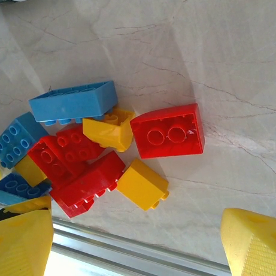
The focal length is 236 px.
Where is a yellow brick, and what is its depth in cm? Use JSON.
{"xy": [142, 182], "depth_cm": 20.3}
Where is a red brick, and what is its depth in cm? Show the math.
Pixel: (169, 131)
Edge pixels: (163, 109), (171, 156)
Size in pixels = √((171 − 163)² + (156 − 109)²) = 48 px
Physical size ≈ 3.5 cm
Depth = focal length × physical size / size in pixels = 236 × 3.5 / 48 = 17.2 cm
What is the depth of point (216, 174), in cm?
19.2
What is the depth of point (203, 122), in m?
0.178
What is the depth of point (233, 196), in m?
0.196
